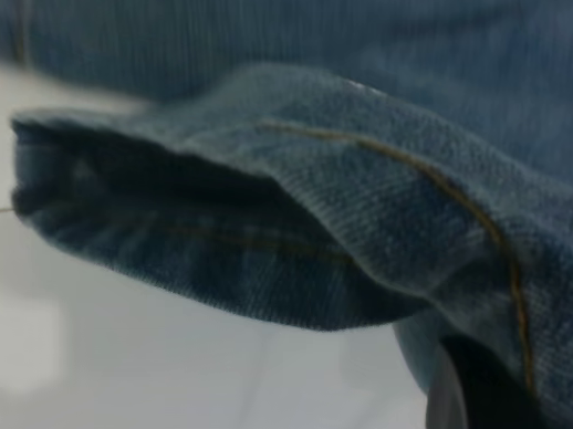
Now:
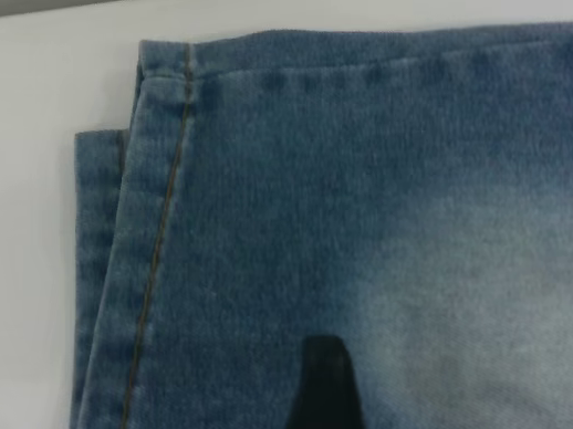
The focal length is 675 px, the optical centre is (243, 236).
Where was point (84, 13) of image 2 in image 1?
out of view
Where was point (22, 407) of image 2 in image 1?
out of view
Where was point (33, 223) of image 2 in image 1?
out of view
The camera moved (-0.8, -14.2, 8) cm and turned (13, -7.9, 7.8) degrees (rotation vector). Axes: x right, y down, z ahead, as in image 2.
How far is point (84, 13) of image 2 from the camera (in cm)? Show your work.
Match in image 1: out of view, so can't triangulate
Estimated depth ≈ 26.2 cm
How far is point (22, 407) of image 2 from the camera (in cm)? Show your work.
Match in image 1: out of view, so can't triangulate
Estimated depth ≈ 21.7 cm
